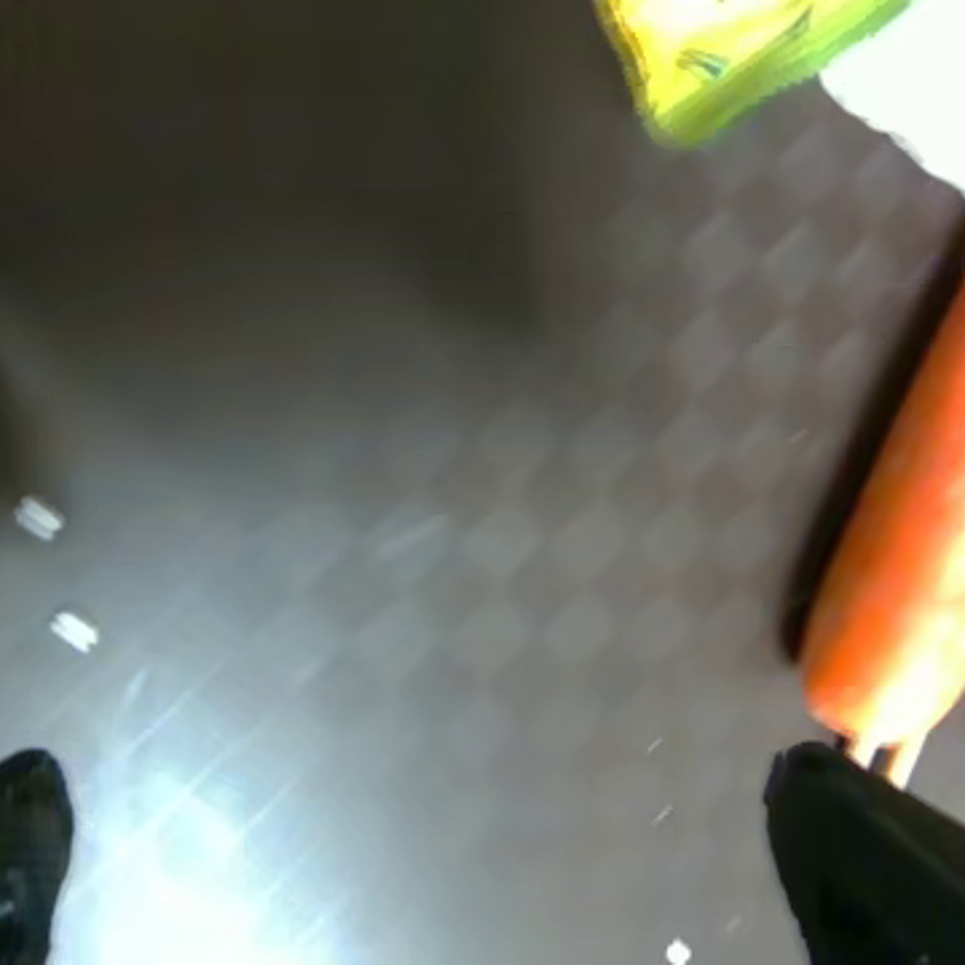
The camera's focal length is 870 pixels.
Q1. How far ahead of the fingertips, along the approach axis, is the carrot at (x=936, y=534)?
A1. 0.069 m.

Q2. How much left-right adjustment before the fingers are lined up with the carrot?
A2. Right: 0.096 m.

